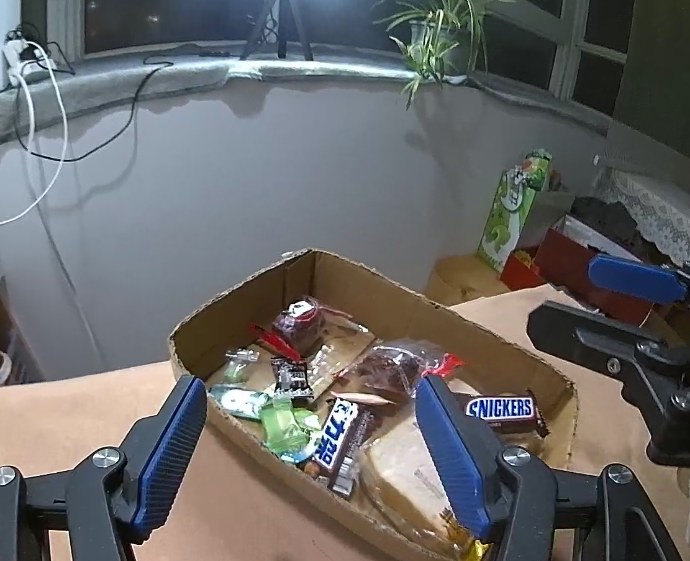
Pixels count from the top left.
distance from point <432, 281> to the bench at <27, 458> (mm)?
It's about 914 millimeters.
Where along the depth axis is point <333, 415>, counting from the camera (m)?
I'd estimate 0.248 meters.
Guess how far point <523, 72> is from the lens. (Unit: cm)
About 160.6 centimeters.
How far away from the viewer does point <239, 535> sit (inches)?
Point <239, 535> sits about 7.5 inches away.
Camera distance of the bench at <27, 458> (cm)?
Close to 18.2 centimeters.
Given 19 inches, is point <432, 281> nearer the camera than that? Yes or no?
no
